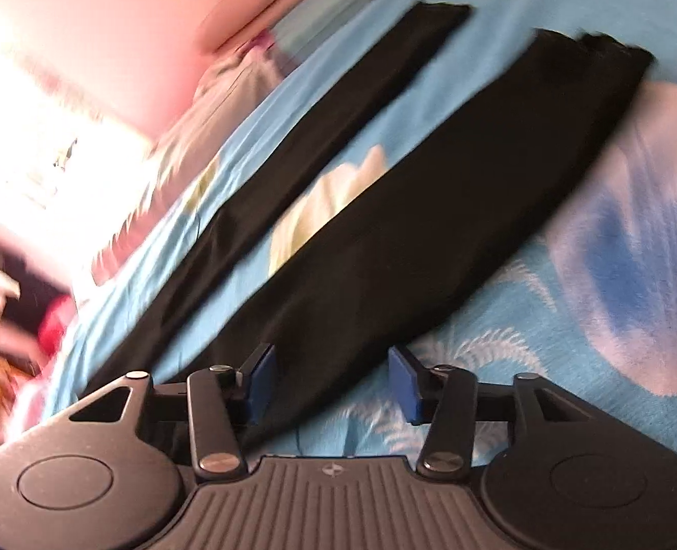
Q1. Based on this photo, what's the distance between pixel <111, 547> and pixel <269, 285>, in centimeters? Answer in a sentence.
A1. It's about 22 centimeters.

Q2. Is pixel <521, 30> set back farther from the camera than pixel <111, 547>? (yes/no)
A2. Yes

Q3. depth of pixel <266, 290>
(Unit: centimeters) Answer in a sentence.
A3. I'd say 25 centimeters.

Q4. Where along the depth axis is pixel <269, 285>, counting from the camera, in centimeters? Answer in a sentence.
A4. I'd say 25 centimeters.

